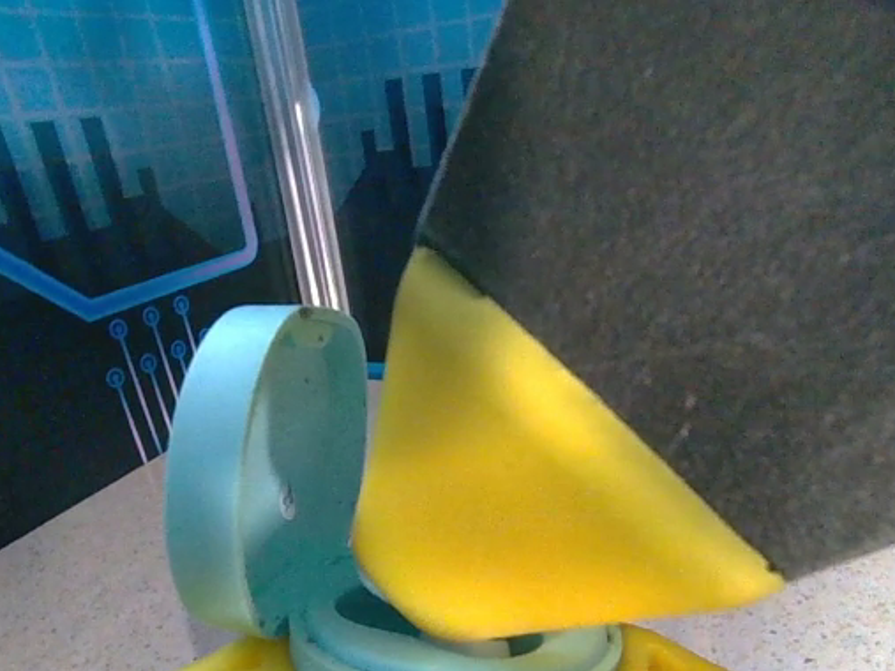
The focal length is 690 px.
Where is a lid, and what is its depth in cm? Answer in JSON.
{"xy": [265, 451], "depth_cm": 8.6}
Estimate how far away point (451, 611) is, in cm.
6.5
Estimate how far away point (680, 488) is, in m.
0.04
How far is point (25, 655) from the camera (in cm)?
40.9
